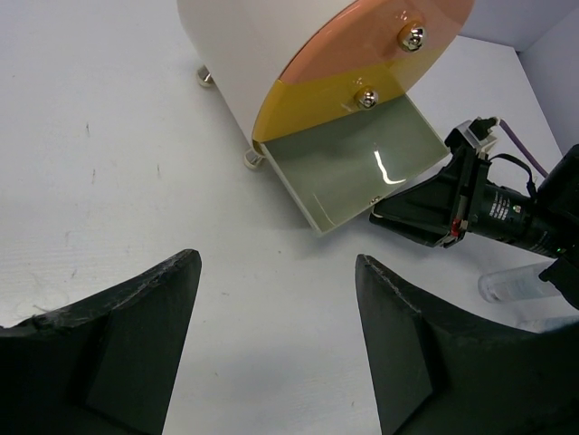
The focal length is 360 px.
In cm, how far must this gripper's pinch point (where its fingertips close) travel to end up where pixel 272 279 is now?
24.7

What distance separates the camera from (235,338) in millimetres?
357

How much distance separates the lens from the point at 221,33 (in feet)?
1.02

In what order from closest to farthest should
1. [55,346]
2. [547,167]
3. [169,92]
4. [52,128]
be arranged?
1. [55,346]
2. [52,128]
3. [169,92]
4. [547,167]

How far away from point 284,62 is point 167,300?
0.666 ft

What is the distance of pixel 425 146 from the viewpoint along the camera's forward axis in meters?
0.42

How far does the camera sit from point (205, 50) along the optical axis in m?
0.35

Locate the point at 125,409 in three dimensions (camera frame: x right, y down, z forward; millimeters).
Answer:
(-40, 46, 86)

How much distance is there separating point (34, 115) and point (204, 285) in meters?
0.25

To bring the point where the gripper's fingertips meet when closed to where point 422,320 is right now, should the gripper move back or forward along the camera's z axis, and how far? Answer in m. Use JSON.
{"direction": "back", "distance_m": 0.071}

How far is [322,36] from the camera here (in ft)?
0.79

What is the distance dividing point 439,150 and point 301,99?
8.32 inches

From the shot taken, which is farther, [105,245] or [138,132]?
[138,132]

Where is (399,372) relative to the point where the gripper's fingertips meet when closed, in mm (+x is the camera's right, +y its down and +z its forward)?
(34, 21, -61)

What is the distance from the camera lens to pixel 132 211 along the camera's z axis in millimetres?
366

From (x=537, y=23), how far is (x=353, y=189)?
0.66 meters

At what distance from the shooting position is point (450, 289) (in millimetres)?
469

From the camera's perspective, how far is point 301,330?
1.255 ft

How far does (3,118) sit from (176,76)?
188mm

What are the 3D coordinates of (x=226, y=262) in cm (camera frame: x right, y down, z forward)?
(-6.7, 4.4, 38.1)

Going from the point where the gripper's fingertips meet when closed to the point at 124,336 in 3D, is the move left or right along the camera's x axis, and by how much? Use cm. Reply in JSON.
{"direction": "left", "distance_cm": 3.4}

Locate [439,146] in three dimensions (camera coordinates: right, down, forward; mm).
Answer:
(179, -89, 423)

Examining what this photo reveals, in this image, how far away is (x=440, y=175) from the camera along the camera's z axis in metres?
0.38

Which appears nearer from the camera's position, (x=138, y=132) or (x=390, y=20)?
(x=390, y=20)

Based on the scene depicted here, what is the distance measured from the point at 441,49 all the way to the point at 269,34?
19.1 cm

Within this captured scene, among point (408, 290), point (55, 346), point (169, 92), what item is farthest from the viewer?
point (169, 92)

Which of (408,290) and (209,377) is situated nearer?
(408,290)
